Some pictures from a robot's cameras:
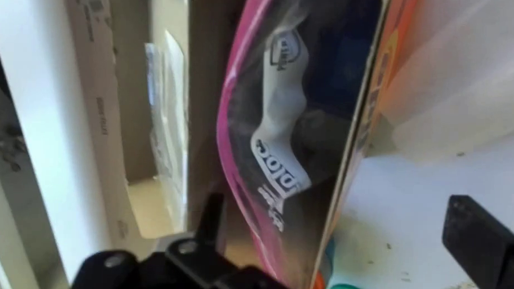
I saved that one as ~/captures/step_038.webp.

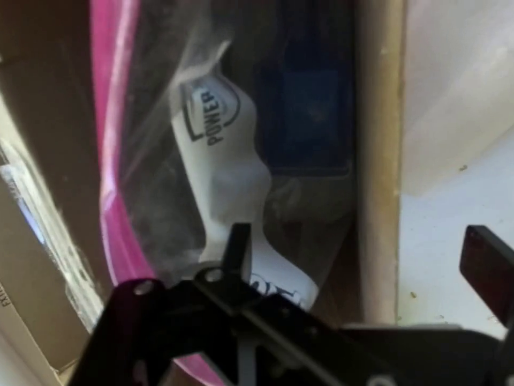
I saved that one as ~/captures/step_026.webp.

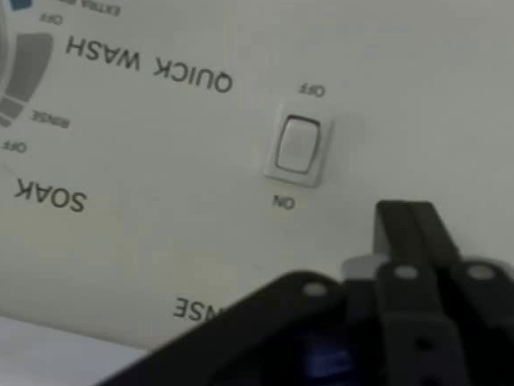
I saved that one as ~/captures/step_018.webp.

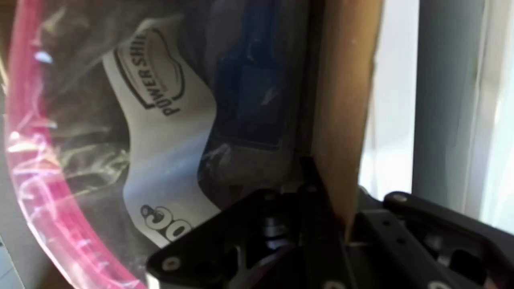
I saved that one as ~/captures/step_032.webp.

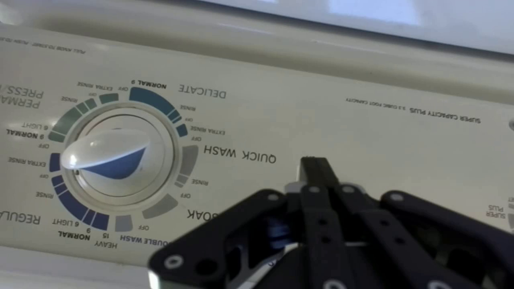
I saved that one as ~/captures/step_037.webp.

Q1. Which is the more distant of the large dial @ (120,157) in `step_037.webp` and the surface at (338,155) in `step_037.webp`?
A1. The surface at (338,155) in `step_037.webp`.

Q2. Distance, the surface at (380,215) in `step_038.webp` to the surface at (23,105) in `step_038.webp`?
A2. Somewhere around 39.2 cm.

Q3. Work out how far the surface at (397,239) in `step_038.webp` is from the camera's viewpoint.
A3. I'd estimate 49.0 cm.

